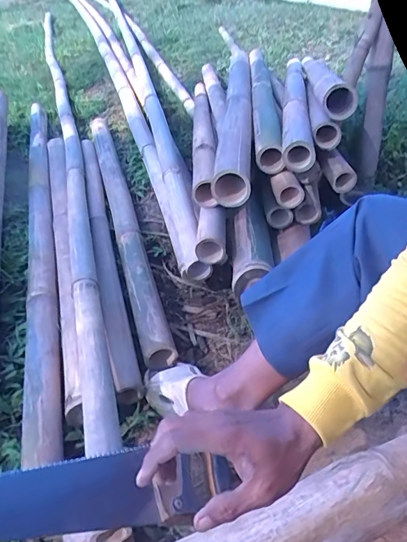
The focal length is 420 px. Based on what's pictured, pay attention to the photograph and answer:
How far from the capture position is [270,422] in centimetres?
37.4

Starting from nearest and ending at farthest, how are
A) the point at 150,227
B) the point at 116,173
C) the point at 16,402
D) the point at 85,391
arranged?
the point at 85,391, the point at 16,402, the point at 150,227, the point at 116,173

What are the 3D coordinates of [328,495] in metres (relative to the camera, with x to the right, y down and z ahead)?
(0.149, 0.268, 0.503)

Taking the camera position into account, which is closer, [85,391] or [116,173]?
[85,391]

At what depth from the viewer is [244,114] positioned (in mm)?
947

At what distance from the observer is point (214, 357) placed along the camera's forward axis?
0.886m

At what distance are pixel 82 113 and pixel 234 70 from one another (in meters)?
0.719

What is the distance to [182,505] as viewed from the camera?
53.2 centimetres

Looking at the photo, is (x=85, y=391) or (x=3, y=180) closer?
(x=85, y=391)

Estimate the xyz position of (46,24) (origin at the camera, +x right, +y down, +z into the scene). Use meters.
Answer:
(-0.902, -1.415, 2.423)

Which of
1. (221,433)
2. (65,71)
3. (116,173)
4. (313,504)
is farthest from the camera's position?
(65,71)

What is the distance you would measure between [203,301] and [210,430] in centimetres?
64.5

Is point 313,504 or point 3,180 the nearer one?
point 313,504

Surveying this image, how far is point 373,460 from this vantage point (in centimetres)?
54.0

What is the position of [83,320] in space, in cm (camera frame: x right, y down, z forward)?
(-21.7, 8.9, 76.3)

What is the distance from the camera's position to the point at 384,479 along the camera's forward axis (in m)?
0.520

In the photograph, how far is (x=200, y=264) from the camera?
76.3 centimetres

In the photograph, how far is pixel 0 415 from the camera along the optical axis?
771 millimetres

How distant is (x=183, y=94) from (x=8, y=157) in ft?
2.185

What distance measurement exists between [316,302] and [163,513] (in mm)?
345

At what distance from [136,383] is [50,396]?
0.149 meters

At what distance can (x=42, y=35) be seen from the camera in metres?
2.348

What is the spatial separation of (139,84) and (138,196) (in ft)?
2.009
